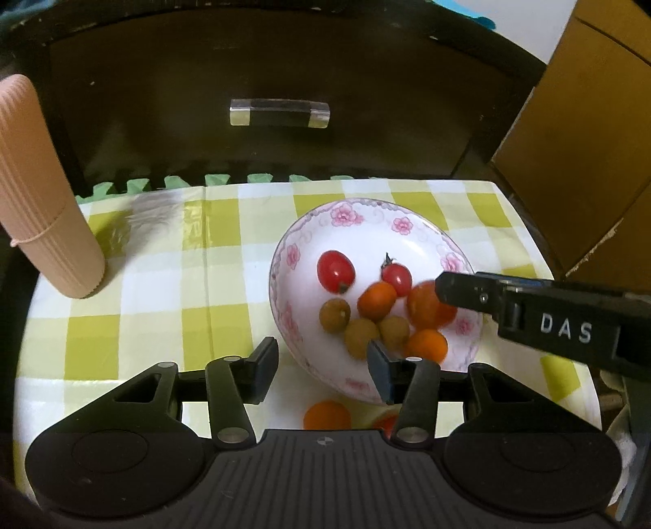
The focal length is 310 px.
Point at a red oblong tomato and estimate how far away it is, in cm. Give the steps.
Location: (335, 270)
Endpoints: (319, 259), (350, 285)
Size in pixels = sqrt((350 - 319)^2 + (285 - 259)^2) = 40 px
Physical size ≈ 3.2 cm
Distance from the camera = focal length * physical size / size in pixels = 310 * 3.2 / 40 = 24.8 cm
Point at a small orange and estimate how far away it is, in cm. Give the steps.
Location: (378, 298)
Endpoints: (365, 317), (388, 283)
Size in pixels = sqrt((388 - 365)^2 + (317 - 283)^2) = 41 px
Physical size ≈ 3.2 cm
Distance from the camera = focal length * physical size / size in pixels = 310 * 3.2 / 41 = 24.2 cm
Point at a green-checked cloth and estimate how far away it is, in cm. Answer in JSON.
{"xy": [184, 294], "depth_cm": 23.1}
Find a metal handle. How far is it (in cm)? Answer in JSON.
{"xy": [276, 112], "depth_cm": 23.8}
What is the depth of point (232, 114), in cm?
22.9
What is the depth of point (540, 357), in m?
0.262
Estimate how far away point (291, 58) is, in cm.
20.8
